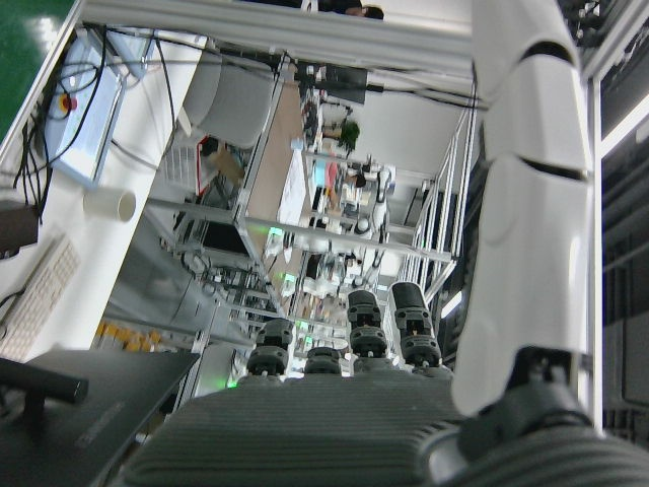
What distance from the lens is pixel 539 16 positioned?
0.424 ft

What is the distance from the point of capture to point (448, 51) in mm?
597

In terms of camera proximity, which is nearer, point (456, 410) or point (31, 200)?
point (456, 410)

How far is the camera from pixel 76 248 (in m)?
1.046

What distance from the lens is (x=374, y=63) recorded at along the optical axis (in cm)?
62.7

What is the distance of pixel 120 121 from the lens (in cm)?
110.0

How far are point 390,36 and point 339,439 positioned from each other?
1.930ft

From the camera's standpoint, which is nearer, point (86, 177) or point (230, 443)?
point (230, 443)

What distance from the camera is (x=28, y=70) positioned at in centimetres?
47.0

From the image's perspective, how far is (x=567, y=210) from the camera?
0.104 m

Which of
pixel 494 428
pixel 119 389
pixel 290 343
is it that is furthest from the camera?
pixel 119 389

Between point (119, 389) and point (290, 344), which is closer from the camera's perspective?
point (290, 344)

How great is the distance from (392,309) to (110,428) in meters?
0.522

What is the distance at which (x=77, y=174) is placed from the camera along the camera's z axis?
0.983 meters

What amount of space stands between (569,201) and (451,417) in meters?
0.061

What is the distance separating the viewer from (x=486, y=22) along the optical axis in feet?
0.567

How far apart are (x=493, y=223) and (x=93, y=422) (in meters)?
0.691

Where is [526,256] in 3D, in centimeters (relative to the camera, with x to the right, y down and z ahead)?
(4.4, 0.2, 10.3)

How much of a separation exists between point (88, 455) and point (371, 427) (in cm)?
60.4

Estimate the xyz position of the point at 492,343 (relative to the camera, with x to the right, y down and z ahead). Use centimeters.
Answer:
(3.7, 2.2, 10.5)

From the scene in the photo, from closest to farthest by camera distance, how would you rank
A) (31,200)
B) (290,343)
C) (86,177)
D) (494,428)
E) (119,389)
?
(494,428)
(290,343)
(119,389)
(31,200)
(86,177)

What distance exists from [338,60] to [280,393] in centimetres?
60.0

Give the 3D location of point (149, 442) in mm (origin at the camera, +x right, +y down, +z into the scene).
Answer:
(-41, 46, 109)
